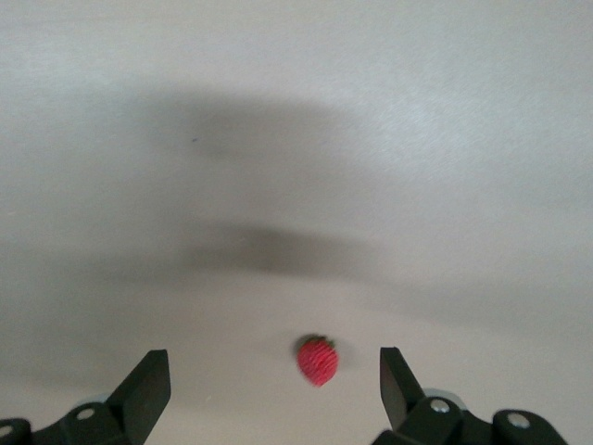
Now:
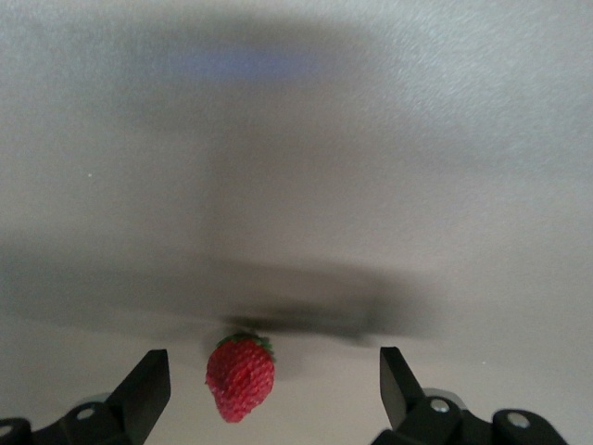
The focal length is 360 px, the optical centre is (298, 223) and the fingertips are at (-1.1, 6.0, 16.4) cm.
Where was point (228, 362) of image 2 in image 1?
[310, 356]
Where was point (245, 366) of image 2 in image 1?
[319, 357]
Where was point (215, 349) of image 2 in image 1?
[300, 348]
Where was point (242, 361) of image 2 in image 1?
[317, 354]
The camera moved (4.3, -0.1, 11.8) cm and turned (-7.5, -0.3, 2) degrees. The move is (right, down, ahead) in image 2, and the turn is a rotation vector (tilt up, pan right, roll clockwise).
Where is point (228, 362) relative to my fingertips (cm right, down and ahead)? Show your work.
Same point in image 1: (310, 356)
Lens distortion: small
With the camera's turn undone = (310, 356) rotated by (7.5, 0.3, -2) degrees = (315, 304)
Parallax in x = 315 - 228 = 87 px
Pixels from centre = 315 - 298 = 17 px
Depth = (focal length * move right - pixels from centre * move ahead) / parallax = (360 * 4.3 - 17 * 11.8) / 87 = (1548 - 200.6) / 87 = 1347.4 / 87 = 15.5 cm
Right of the camera = (x - centre x) * depth / focal length = (228 - 298) * 15.5 / 360 = -3.0 cm
Down from the camera = (y - centre y) * depth / focal length = (362 - 223) * 15.5 / 360 = 6.0 cm
Offset = (right, down, depth) - fingertips = (-3.0, 6.0, 15.5) - (-1.1, 6.0, 16.4) = (-1.9, 0.0, -0.9) cm
If I closed now, would that point be between the fingertips? yes
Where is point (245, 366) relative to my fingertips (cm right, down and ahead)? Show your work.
Same point in image 1: (319, 357)
Lens distortion: small
With the camera's turn undone = (319, 357) rotated by (7.5, 0.3, -2) degrees = (324, 305)
Parallax in x = 324 - 245 = 79 px
Pixels from centre = 324 - 298 = 26 px
Depth = (focal length * move right - pixels from centre * move ahead) / parallax = (360 * 4.3 - 26 * 11.8) / 79 = (1548 - 306.8) / 79 = 1241.2 / 79 = 15.7 cm
Right of the camera = (x - centre x) * depth / focal length = (245 - 298) * 15.7 / 360 = -2.3 cm
Down from the camera = (y - centre y) * depth / focal length = (366 - 223) * 15.7 / 360 = 6.2 cm
Offset = (right, down, depth) - fingertips = (-2.3, 6.2, 15.7) - (-1.1, 6.0, 16.4) = (-1.2, 0.2, -0.7) cm
If I closed now, would that point be between the fingertips? yes
